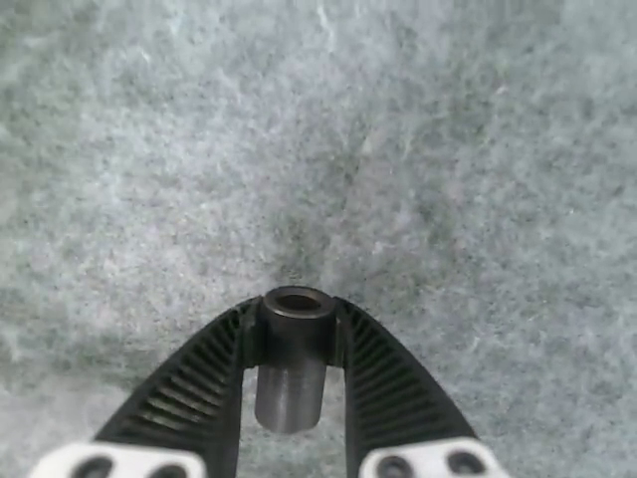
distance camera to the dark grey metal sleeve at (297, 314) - 11 cm
